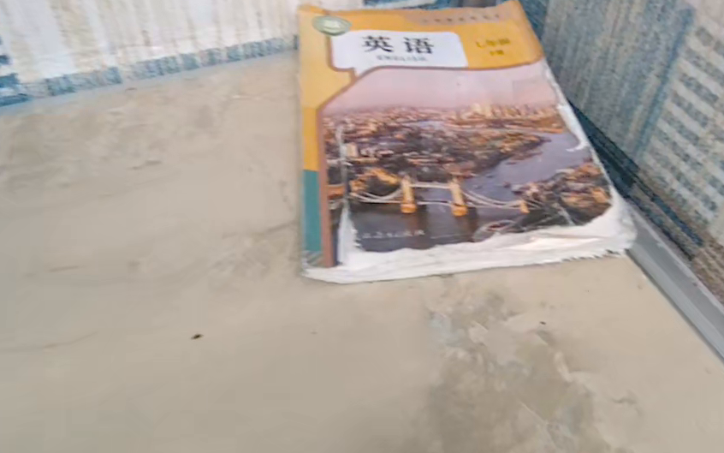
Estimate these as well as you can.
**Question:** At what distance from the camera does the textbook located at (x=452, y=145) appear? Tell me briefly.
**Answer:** Somewhere near 366 mm.

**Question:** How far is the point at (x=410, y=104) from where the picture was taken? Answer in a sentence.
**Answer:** It's about 395 mm away.

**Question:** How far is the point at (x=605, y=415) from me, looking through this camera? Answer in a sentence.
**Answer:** It's about 256 mm away.

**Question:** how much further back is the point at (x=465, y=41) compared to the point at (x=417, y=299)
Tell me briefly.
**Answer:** Roughly 150 mm farther from the camera.

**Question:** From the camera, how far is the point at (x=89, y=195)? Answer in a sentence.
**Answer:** Its depth is about 361 mm.

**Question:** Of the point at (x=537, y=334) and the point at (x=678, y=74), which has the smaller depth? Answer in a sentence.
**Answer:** It looks like the point at (x=537, y=334) is nearer.

